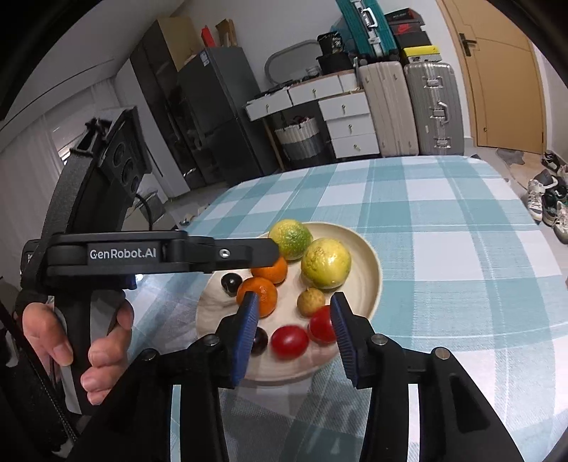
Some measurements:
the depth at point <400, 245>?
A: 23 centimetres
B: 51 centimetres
A
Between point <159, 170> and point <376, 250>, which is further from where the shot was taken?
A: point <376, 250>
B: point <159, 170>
B
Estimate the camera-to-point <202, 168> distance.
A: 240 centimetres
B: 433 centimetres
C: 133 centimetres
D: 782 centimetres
A
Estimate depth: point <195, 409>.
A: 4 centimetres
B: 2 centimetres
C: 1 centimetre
A
